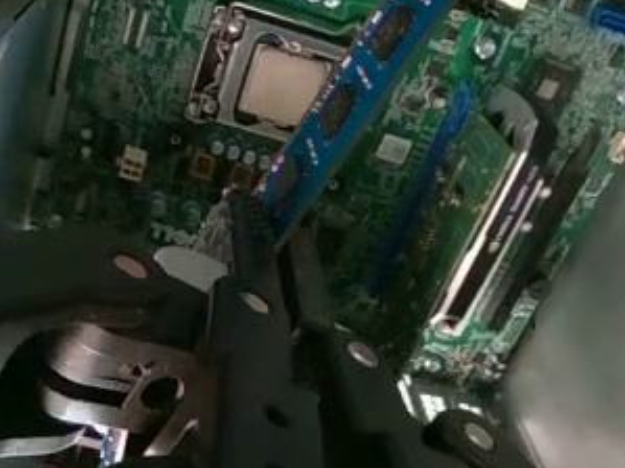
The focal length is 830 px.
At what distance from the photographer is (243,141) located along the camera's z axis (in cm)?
36.9

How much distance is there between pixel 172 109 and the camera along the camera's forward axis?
0.362 meters

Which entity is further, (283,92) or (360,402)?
(283,92)

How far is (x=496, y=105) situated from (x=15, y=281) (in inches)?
10.75

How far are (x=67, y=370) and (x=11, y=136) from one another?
0.639 ft

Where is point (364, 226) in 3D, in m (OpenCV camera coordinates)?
(0.023, -0.003, 0.397)

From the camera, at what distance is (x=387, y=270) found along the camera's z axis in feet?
1.299

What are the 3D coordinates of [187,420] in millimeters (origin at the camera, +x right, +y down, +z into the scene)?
(-16, 24, 105)

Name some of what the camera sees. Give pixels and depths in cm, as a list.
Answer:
- ram (389, 30): 16.1 cm

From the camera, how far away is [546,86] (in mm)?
374

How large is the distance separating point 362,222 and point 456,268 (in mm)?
77

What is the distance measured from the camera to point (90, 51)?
0.349 m

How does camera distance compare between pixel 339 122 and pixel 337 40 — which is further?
pixel 337 40

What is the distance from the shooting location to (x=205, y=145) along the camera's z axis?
37.0 cm

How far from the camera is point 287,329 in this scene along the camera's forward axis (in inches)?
4.82

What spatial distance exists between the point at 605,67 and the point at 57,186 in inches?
9.58

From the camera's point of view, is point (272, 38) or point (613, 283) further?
point (613, 283)

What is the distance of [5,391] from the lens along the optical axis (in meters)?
0.105
